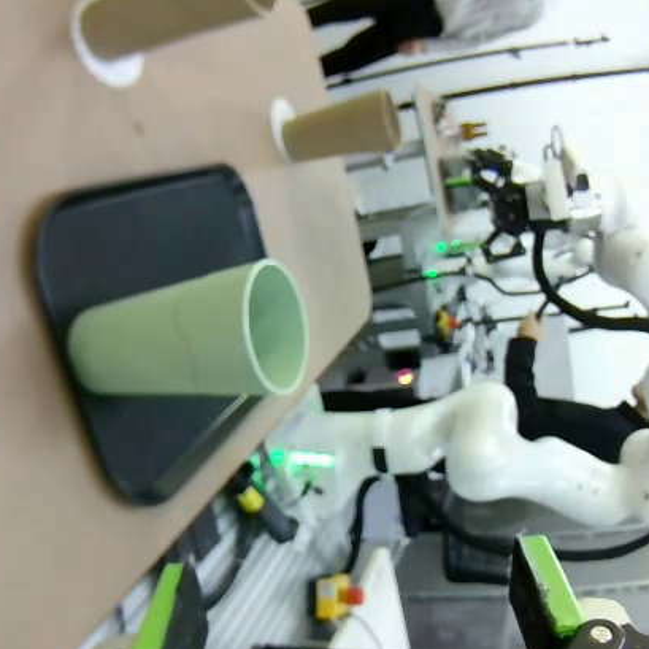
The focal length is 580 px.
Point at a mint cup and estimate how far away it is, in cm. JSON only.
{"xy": [222, 332], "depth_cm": 33.0}
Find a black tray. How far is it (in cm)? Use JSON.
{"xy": [113, 241], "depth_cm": 45.3}
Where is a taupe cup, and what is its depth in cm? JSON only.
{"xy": [360, 126], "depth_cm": 71.1}
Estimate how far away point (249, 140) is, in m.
0.692
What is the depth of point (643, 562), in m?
3.079
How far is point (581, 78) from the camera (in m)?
3.081
